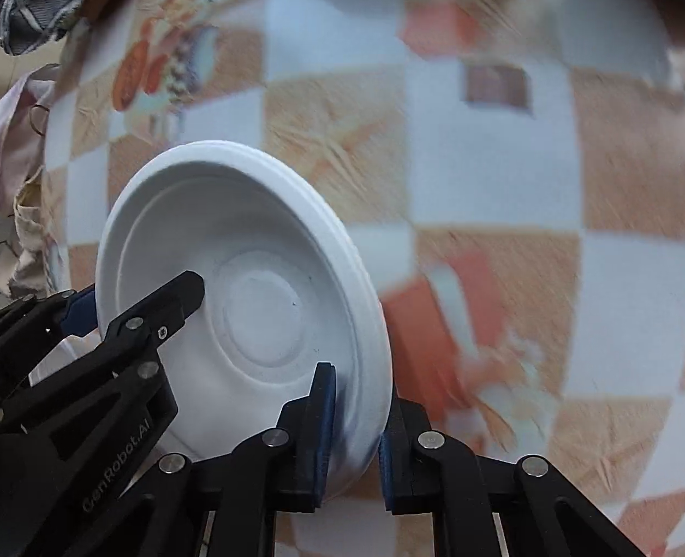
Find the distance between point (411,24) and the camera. Approximately 9.9 centimetres.
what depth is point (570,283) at 9.8 centimetres, roughly.
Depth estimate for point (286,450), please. Roughly 7.4 centimetres.
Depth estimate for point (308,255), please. Around 12.1 centimetres.
